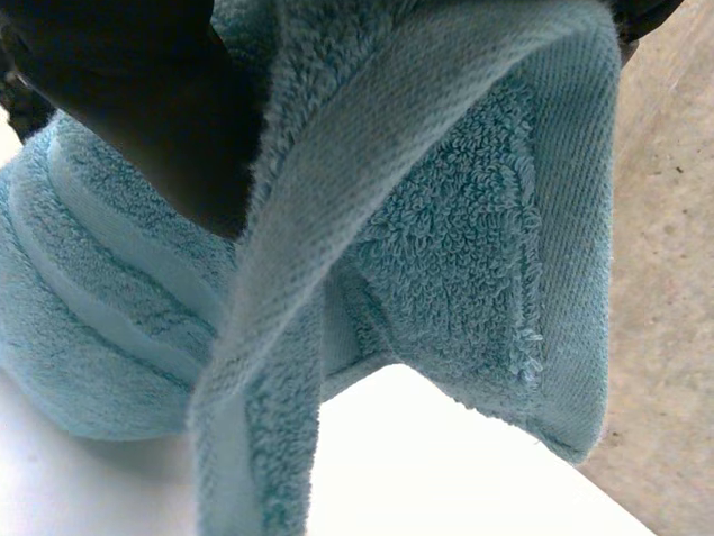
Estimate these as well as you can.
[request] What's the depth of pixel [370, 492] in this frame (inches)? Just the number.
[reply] 19.6
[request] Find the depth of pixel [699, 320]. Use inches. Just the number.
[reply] 22.5
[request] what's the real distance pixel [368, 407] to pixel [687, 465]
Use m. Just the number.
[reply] 0.421
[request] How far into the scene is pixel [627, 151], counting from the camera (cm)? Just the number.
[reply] 62.0
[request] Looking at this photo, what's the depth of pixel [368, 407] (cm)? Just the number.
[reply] 60.5
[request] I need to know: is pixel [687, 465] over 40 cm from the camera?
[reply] yep
